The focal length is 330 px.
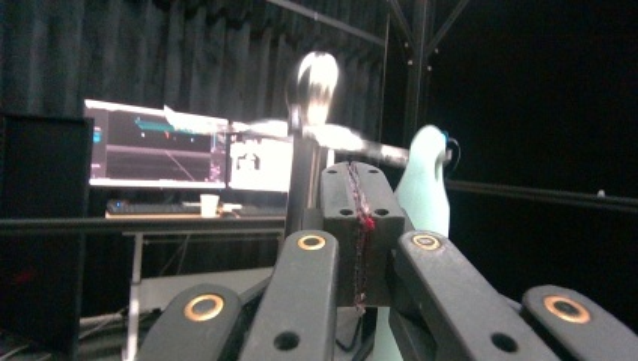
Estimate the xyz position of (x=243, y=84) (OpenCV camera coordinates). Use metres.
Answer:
(-0.469, -0.601, 2.053)

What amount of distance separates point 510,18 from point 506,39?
0.249 ft

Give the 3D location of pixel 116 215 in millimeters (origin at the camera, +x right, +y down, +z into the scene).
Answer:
(-746, 132, 1203)

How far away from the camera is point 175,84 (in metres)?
1.838

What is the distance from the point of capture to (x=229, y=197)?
162.6cm

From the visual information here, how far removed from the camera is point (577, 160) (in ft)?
3.403

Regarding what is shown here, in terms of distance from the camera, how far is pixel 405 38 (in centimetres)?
155.7

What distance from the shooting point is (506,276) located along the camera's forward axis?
4.013 ft

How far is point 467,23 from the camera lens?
1.392 m

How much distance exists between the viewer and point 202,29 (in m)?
1.895

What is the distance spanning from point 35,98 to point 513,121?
6.842 feet

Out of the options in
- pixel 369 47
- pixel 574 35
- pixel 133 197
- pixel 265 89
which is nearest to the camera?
pixel 574 35

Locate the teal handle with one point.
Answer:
[425,181]

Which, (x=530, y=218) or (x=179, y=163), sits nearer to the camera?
(x=530, y=218)

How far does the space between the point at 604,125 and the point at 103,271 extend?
2.241 metres

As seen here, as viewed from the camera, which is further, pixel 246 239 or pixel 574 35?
pixel 246 239

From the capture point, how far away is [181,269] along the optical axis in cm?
178.4

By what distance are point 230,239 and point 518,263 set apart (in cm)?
144.9
